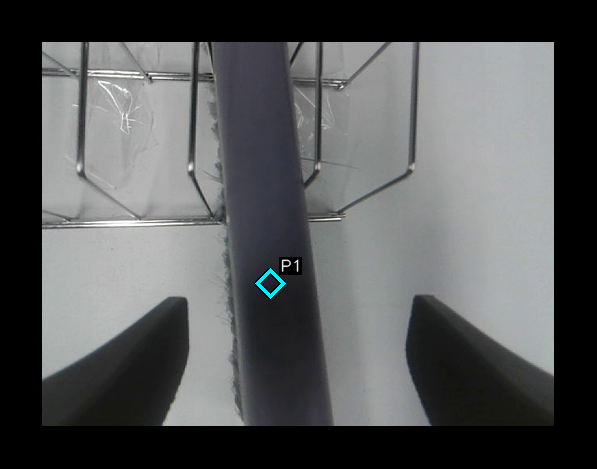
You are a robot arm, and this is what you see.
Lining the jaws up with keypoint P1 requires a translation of 0.9 cm left and 0.3 cm up.
